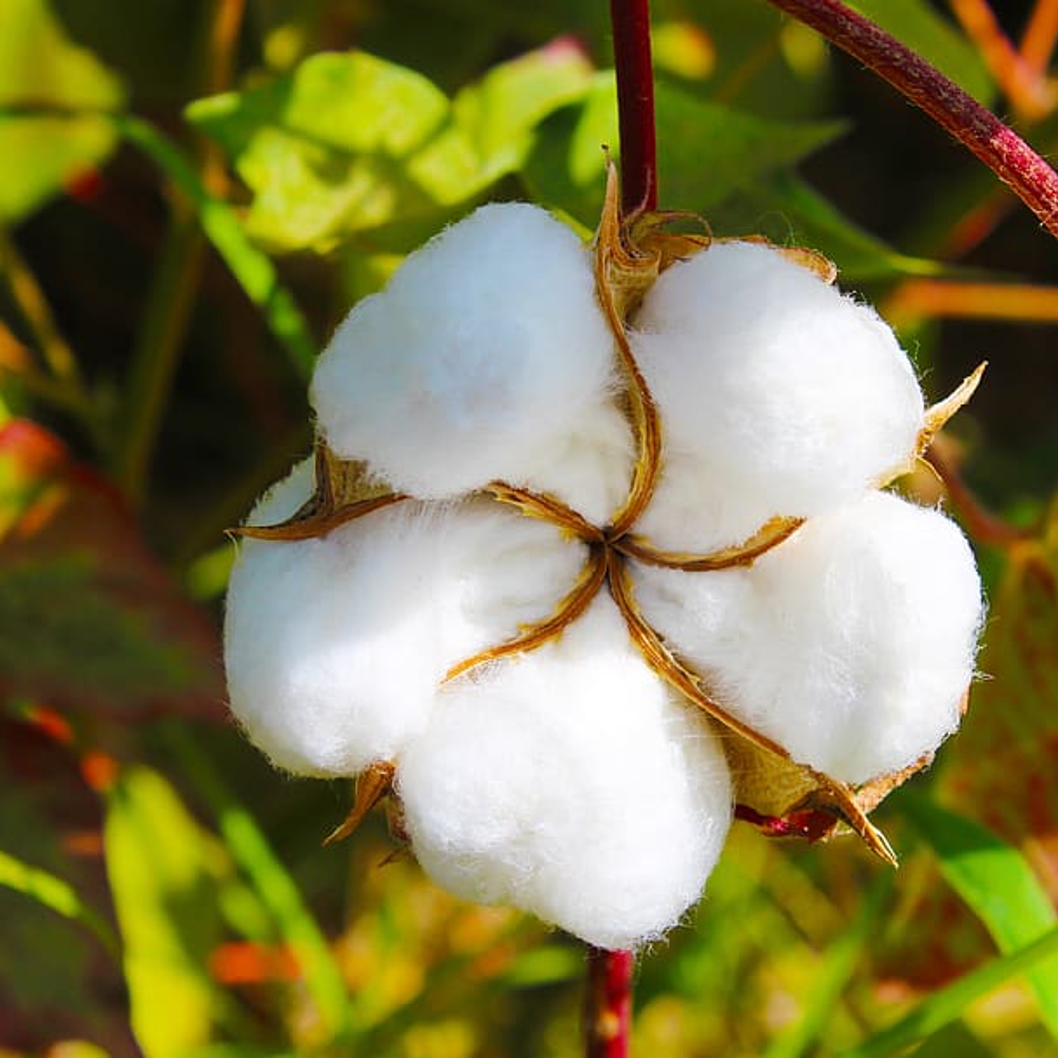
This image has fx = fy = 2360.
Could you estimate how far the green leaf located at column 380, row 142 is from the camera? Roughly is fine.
The green leaf located at column 380, row 142 sits about 28cm away.
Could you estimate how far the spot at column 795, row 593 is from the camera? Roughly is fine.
The spot at column 795, row 593 sits about 23cm away.
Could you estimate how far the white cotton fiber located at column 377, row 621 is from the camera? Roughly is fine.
The white cotton fiber located at column 377, row 621 sits about 22cm away.
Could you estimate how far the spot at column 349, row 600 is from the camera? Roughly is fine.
The spot at column 349, row 600 sits about 22cm away.
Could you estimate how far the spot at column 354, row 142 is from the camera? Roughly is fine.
The spot at column 354, row 142 sits about 28cm away.
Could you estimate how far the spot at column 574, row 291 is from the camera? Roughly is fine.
The spot at column 574, row 291 sits about 22cm away.
